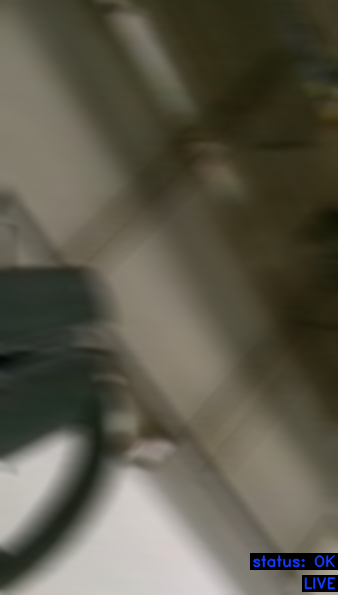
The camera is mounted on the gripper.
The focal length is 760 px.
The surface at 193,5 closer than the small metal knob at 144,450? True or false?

true

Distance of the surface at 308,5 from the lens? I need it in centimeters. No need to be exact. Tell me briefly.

The surface at 308,5 sits 15 cm from the camera.

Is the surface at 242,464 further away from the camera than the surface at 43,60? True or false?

true

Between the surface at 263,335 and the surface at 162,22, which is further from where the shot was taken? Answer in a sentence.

Of the pair the surface at 162,22 and the surface at 263,335, the one farther out is the surface at 263,335.

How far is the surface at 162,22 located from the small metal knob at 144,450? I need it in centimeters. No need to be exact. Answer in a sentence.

distance from the surface at 162,22 to the small metal knob at 144,450 is roughly 11 cm

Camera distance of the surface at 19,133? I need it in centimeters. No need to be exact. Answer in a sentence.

The camera is separated from the surface at 19,133 by 19 cm.

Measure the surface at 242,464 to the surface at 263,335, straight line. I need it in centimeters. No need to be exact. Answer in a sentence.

The Euclidean distance from the surface at 242,464 to the surface at 263,335 measures 4 cm.

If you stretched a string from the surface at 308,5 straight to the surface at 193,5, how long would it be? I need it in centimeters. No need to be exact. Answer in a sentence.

The Euclidean distance from the surface at 308,5 to the surface at 193,5 measures 3 cm.

